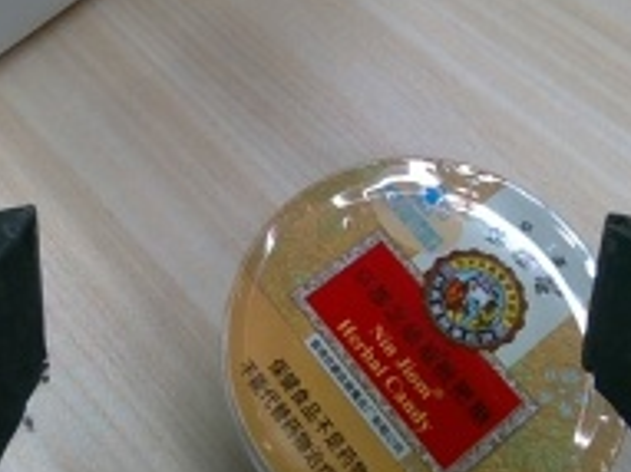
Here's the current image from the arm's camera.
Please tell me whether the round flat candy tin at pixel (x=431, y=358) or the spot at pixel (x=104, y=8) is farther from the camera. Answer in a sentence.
Between the round flat candy tin at pixel (x=431, y=358) and the spot at pixel (x=104, y=8), the greater distance from the camera belongs to the spot at pixel (x=104, y=8).
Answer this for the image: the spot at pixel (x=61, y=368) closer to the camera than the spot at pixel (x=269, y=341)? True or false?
False.
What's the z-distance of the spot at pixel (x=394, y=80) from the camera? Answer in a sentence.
In camera coordinates, the spot at pixel (x=394, y=80) has a depth of 174 mm.
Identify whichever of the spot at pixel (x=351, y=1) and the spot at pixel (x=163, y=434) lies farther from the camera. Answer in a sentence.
Between the spot at pixel (x=351, y=1) and the spot at pixel (x=163, y=434), the one lying at greater depth is the spot at pixel (x=351, y=1).
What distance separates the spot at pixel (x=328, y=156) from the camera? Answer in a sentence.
The spot at pixel (x=328, y=156) appears at a camera distance of 165 mm.
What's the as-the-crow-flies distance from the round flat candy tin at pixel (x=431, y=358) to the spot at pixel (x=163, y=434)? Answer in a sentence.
The Euclidean distance from the round flat candy tin at pixel (x=431, y=358) to the spot at pixel (x=163, y=434) measures 57 mm.
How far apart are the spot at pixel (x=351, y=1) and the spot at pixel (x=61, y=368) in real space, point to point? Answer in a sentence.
The distance from the spot at pixel (x=351, y=1) to the spot at pixel (x=61, y=368) is 112 mm.
